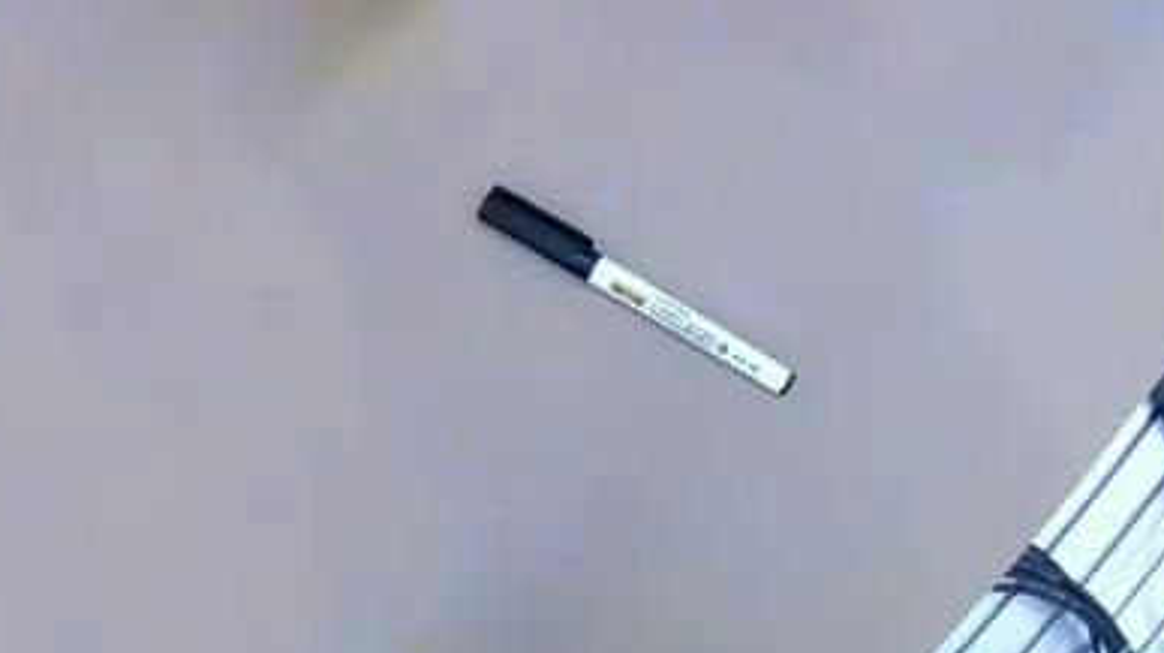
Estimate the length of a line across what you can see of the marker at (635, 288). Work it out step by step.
Actual span ≈ 13.7 cm
Edge pixels: (484, 198), (792, 381)
Apparent span = √((792 - 484)² + (381 - 198)²) = 358 px
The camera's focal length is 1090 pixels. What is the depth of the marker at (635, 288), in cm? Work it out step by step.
Distance = focal length × actual span / apparent span = 1090 × 13.7 / 358 = 41.7 cm
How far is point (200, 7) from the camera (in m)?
0.428
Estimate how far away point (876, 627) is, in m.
0.408
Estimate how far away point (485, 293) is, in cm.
42.0
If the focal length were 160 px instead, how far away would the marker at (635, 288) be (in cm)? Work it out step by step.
Distance = focal length × actual span / apparent span = 160 × 13.7 / 358 = 6.1 cm
